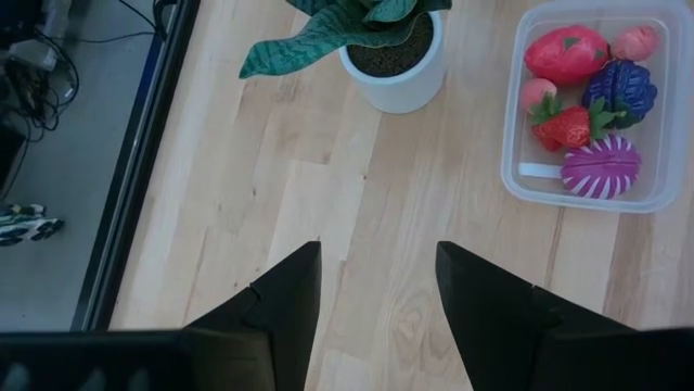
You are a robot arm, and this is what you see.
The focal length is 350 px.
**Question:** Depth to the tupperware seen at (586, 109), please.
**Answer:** around 28.8 centimeters

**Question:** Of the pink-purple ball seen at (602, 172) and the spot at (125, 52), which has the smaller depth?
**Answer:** the pink-purple ball seen at (602, 172)

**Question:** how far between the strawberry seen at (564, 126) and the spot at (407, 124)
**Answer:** around 14.8 centimeters

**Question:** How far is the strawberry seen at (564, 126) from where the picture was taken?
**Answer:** around 28.6 centimeters

